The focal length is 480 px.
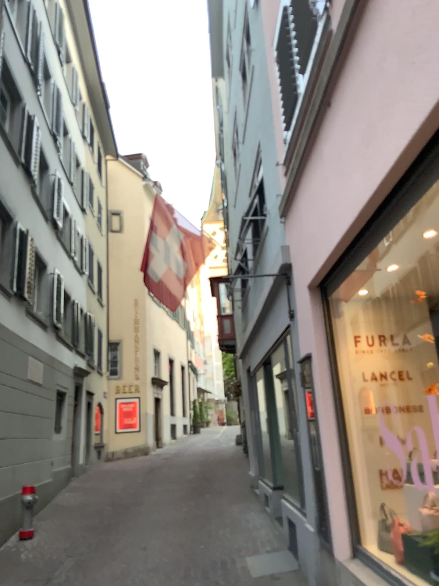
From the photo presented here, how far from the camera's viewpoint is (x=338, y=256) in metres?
3.44

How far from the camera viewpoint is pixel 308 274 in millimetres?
3881

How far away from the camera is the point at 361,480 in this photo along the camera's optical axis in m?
3.82

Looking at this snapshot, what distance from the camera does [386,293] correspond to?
4.04m

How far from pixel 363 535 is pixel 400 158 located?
2922 millimetres

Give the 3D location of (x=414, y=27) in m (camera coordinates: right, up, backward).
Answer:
(0.80, 1.09, -1.98)

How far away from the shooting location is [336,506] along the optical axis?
3689mm

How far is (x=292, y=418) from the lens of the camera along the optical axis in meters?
4.92

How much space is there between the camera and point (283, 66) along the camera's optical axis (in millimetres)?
4109

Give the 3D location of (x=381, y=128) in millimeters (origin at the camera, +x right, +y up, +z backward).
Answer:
(799, 806, -2373)

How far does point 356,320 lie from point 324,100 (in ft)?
6.06

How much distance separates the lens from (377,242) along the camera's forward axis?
297 cm

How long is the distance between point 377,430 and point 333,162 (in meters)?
2.14

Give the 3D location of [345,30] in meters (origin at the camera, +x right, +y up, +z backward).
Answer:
(0.72, 1.51, -2.77)

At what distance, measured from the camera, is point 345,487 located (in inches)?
147
